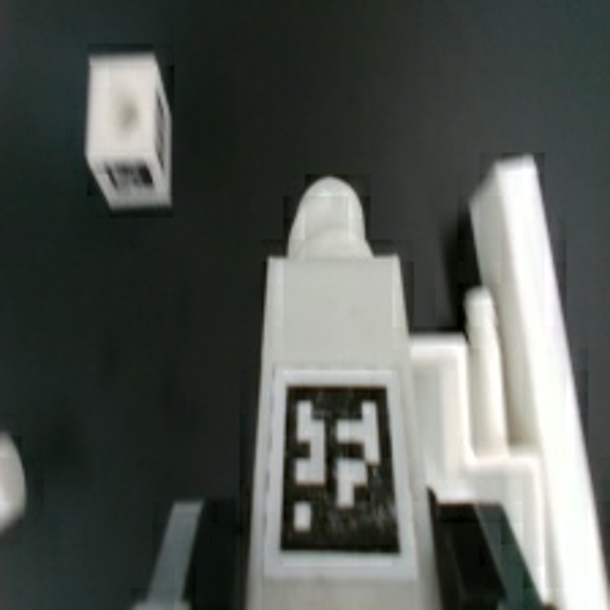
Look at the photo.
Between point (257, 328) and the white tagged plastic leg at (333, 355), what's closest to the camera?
The white tagged plastic leg at (333, 355).
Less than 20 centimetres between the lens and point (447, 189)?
No.
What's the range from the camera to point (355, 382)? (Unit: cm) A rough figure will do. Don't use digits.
Eight centimetres.
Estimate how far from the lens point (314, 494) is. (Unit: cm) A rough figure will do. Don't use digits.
Eight centimetres.
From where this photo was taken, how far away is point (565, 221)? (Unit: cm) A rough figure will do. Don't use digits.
Twenty-five centimetres.
